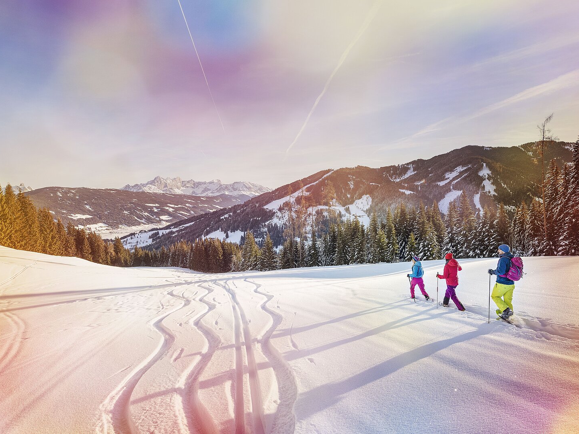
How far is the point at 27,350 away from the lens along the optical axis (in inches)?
212

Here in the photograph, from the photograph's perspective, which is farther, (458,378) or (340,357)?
(340,357)

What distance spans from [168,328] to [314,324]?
12.3 feet

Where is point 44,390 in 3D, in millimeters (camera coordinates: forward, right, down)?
(3857, -3555, 2519)

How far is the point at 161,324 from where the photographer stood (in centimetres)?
726

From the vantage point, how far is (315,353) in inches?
197

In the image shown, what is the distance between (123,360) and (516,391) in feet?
20.0

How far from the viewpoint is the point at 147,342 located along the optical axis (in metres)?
5.78

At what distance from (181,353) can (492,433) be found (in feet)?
15.8

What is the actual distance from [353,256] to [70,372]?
147ft

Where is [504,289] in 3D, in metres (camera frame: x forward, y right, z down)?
(6.39, 5.09, 1.74)

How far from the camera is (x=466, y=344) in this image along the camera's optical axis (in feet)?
16.1

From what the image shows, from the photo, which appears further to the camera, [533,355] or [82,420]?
[533,355]

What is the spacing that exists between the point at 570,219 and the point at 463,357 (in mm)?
33648

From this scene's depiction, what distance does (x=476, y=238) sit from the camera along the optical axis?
132ft

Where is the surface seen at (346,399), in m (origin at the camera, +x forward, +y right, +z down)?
(3.46, 0.74, 2.36)

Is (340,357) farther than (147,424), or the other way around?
(340,357)

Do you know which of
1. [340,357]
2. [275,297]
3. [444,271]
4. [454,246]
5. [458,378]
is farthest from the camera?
[454,246]

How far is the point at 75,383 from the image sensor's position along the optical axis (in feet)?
13.3

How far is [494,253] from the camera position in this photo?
3850 cm

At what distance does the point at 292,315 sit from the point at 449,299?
4644 mm

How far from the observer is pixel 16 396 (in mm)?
3682

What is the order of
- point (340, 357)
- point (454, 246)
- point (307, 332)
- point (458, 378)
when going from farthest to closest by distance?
point (454, 246) > point (307, 332) > point (340, 357) > point (458, 378)
